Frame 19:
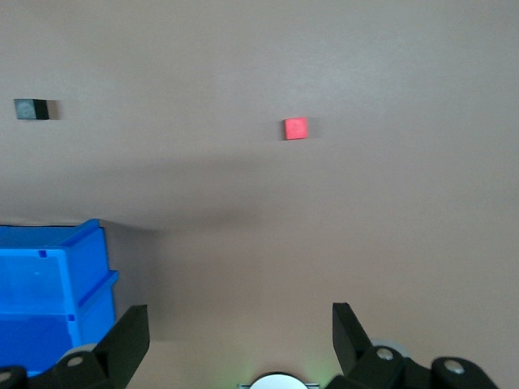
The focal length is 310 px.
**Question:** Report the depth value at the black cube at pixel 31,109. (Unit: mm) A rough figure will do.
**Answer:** 552

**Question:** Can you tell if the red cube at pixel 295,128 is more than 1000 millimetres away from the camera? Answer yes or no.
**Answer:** No.

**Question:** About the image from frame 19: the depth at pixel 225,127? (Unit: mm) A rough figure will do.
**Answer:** 575

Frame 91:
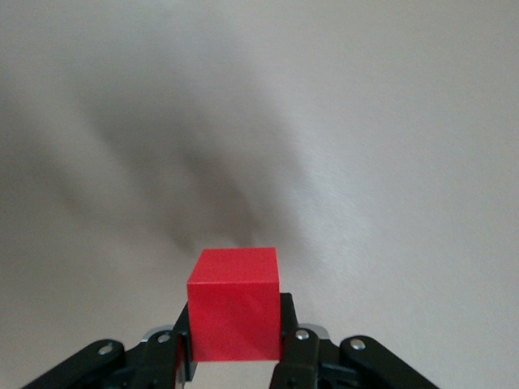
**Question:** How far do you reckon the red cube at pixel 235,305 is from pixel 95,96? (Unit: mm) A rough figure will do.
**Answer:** 170

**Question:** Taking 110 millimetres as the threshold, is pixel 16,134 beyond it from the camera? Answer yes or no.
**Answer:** Yes.

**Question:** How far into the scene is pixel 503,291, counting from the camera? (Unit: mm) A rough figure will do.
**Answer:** 220

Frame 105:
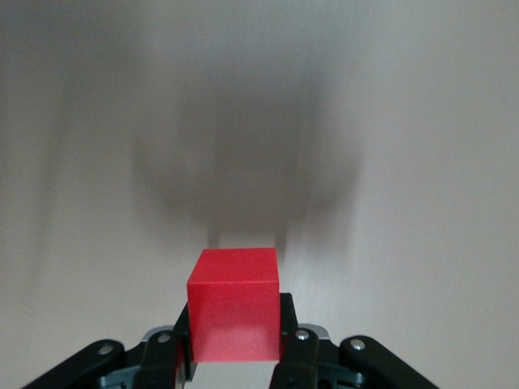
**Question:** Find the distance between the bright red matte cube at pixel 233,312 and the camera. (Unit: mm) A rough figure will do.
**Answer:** 127

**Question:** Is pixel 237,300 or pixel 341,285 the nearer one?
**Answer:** pixel 237,300

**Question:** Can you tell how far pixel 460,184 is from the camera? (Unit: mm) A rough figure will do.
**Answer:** 188

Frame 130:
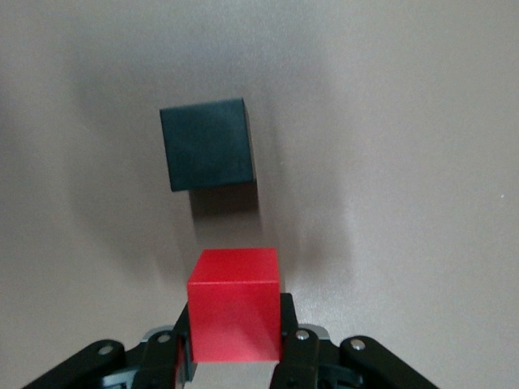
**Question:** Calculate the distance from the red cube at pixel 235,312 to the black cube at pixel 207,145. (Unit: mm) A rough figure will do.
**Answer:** 67

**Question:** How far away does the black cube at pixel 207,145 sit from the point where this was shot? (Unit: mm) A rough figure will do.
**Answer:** 123

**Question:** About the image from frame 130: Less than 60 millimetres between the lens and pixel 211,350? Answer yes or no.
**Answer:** No.

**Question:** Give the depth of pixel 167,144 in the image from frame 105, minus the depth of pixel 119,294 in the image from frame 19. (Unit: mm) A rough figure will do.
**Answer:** -484

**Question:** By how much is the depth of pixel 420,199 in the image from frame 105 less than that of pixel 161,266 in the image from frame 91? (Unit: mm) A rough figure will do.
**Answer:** 31

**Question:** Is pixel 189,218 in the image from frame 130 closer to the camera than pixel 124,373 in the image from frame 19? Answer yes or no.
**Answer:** No.

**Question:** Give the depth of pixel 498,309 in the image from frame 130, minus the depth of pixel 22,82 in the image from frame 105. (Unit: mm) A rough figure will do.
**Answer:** -30

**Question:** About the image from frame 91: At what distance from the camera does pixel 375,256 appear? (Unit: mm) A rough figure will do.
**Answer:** 218

